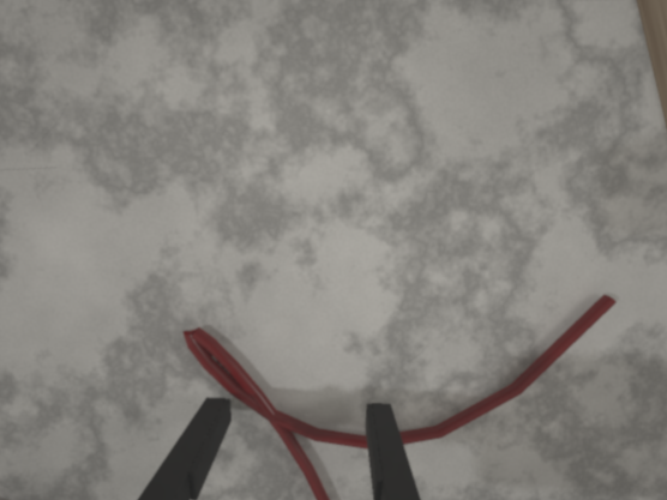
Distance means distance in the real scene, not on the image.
Measured point to point, the point at 168,121 and the point at 179,112 are 0.5 centimetres apart.
The point at 294,100 appears at a camera distance of 10.5 centimetres.
The depth of the point at 168,121 is 10.5 centimetres.
The actual distance between the point at 20,64 and the point at 294,100 is close to 8.7 centimetres.
